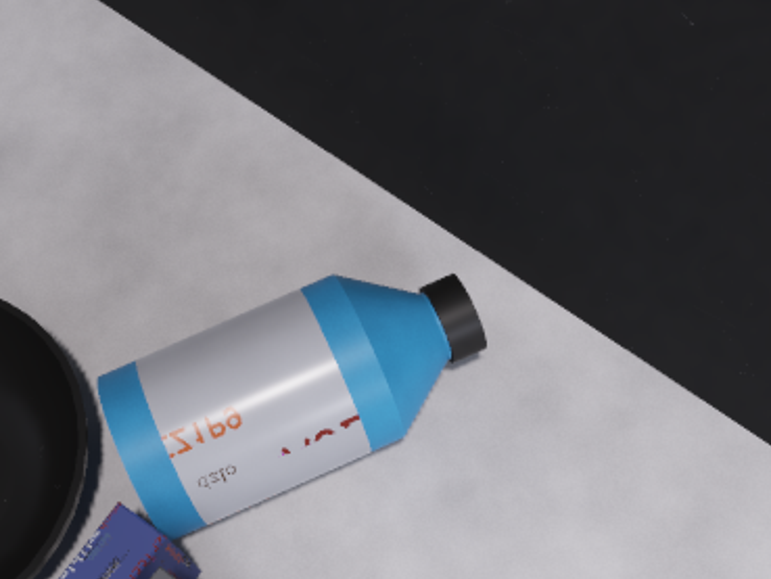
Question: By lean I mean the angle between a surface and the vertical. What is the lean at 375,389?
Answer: around 47 degrees

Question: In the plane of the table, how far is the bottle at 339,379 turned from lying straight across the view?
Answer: around 24 degrees

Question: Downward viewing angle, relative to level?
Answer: around 65 degrees

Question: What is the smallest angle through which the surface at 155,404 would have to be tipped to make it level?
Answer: around 4 degrees

